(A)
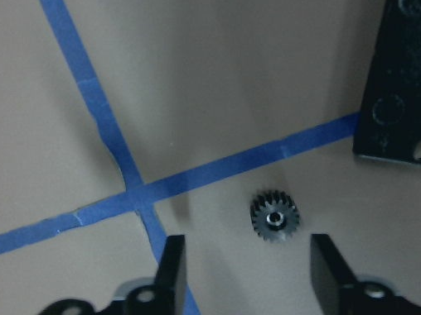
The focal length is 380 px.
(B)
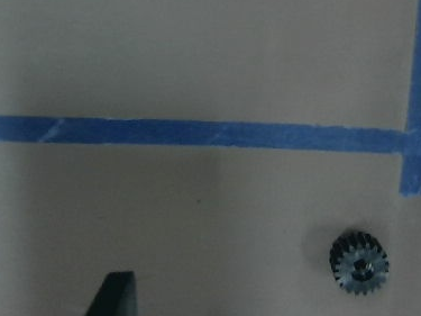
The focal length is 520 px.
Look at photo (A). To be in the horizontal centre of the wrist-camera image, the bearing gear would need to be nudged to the left.
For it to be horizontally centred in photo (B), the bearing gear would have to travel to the left.
